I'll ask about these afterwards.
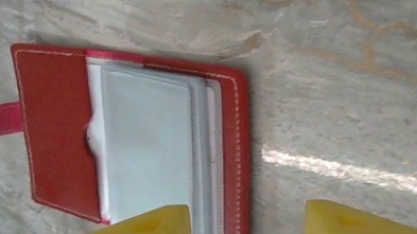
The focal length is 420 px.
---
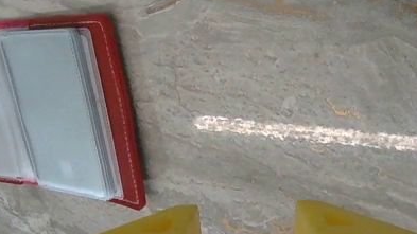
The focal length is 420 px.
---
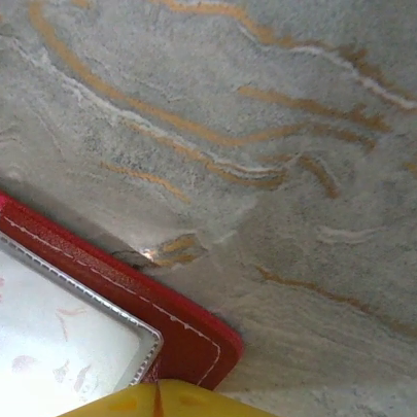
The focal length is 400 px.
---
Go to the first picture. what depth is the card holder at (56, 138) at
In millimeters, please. 243 millimetres, roughly.
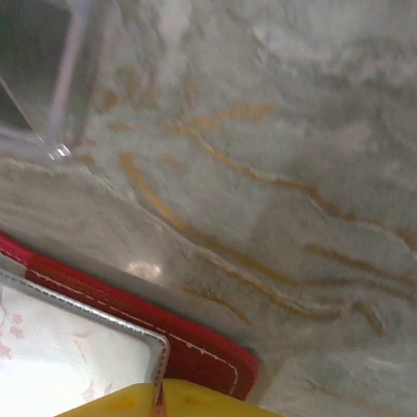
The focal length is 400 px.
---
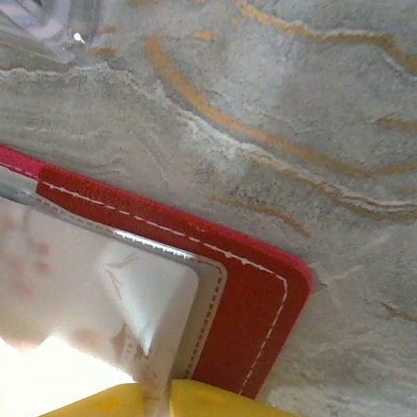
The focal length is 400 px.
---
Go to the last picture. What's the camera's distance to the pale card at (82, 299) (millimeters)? Around 90 millimetres.
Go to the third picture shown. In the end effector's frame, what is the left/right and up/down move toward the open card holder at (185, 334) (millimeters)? Move the gripper 5 millimetres right and 20 millimetres up.
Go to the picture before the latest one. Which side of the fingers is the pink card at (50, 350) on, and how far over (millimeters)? For the pink card at (50, 350): 28 millimetres left.
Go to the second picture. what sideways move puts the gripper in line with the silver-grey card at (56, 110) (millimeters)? For the silver-grey card at (56, 110): 101 millimetres left.
